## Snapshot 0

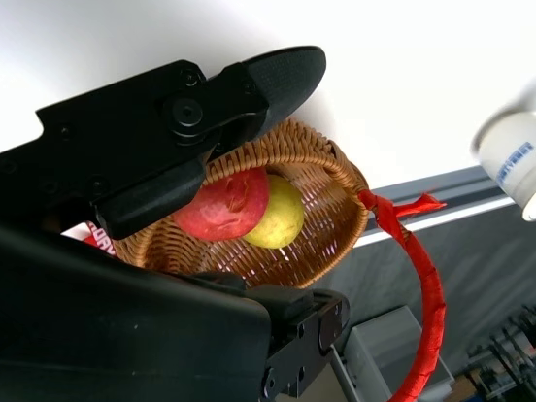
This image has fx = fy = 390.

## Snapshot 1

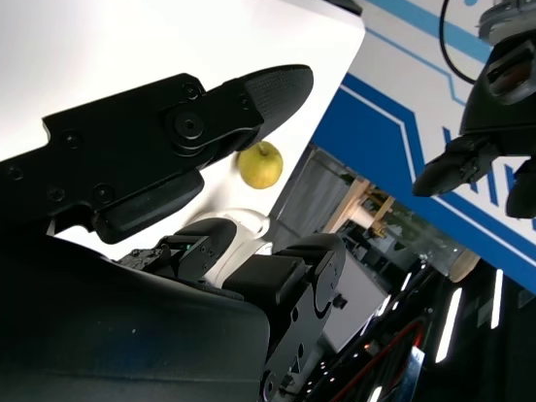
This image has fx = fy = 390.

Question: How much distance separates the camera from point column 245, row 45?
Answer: 0.373 metres

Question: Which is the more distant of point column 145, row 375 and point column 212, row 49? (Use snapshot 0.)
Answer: point column 212, row 49

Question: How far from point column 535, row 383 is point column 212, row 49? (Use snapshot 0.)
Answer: 4.357 metres

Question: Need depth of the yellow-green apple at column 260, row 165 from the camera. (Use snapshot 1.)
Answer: 0.480 metres

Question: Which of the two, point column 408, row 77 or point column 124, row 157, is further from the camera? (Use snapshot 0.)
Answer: point column 408, row 77

